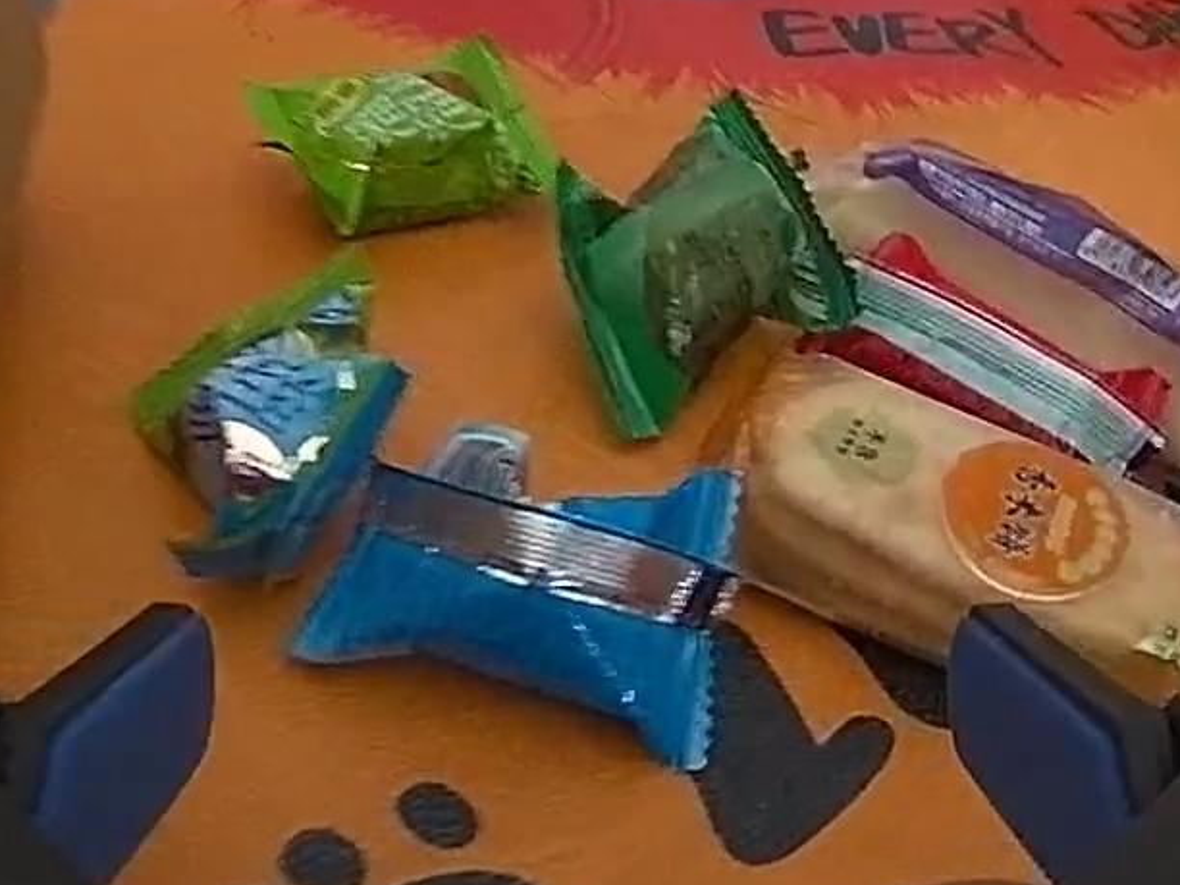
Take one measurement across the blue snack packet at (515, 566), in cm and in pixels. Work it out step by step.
True size ≈ 5.3 cm
Edge pixels: (359, 522), (712, 622)
Size in pixels = sqrt((712 - 359)^2 + (622 - 522)^2) = 367 px
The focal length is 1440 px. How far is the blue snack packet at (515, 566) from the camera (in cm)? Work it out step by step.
Distance = focal length * true size / size in pixels = 1440 * 5.3 / 367 = 20.8 cm
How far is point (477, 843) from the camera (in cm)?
18.6
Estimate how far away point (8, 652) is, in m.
0.20
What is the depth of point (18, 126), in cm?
24.0
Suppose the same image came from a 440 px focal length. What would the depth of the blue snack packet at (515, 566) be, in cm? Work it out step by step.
Distance = focal length * true size / size in pixels = 440 * 5.3 / 367 = 6.4 cm
